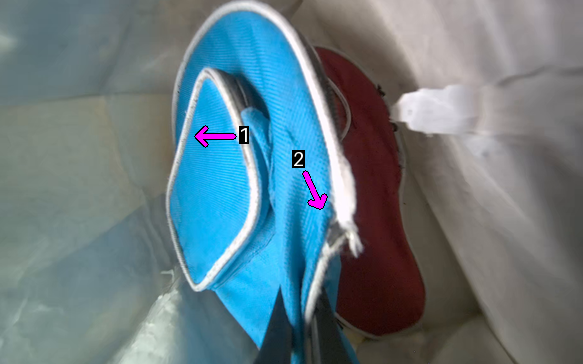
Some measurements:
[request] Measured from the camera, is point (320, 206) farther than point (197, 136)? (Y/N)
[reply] N
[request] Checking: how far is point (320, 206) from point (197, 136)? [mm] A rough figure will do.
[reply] 92 millimeters
